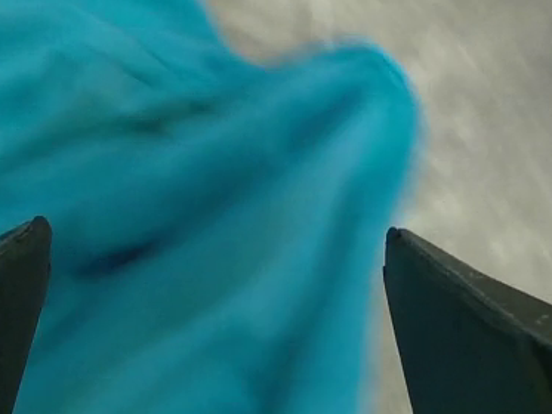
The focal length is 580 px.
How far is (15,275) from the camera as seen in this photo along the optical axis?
125 millimetres

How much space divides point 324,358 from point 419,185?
10.8 centimetres

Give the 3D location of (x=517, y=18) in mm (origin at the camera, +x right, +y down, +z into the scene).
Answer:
(150, -118, 362)

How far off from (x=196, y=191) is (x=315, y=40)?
0.105 meters

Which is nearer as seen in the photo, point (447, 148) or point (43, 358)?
point (43, 358)

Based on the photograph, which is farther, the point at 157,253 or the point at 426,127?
the point at 426,127

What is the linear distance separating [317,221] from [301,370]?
70 mm

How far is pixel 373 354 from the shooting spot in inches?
12.10

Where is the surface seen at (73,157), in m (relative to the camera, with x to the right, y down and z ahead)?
(-0.081, -0.020, 0.225)

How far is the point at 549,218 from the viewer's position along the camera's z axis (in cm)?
37.1

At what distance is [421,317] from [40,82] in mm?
167

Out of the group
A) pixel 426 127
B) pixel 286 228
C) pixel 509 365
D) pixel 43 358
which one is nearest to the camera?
pixel 509 365

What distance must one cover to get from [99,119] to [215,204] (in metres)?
0.062

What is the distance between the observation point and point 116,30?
23.5 centimetres

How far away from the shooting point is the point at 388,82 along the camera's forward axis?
0.964 ft

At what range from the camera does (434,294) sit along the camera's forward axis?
0.115 m

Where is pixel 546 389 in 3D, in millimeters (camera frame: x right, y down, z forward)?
(33, 22, 75)

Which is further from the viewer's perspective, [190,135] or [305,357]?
[305,357]

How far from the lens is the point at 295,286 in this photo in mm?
271

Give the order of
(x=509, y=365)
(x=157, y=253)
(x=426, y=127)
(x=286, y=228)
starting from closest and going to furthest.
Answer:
(x=509, y=365), (x=157, y=253), (x=286, y=228), (x=426, y=127)

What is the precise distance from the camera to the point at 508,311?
9.4 centimetres

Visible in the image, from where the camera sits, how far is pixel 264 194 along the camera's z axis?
264 millimetres
